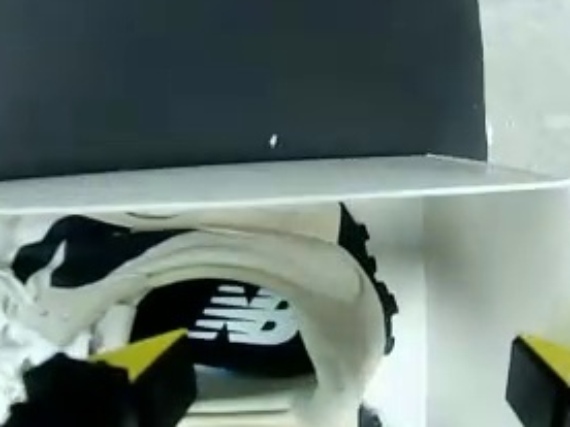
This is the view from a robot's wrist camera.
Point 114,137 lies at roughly 23.9 cm from the camera.
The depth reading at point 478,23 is 21.7 cm.
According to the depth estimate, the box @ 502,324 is 14.4 cm from the camera.
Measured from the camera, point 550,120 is 95.1 cm away.
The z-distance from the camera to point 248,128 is 23.3 cm.
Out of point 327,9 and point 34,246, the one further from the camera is point 327,9.
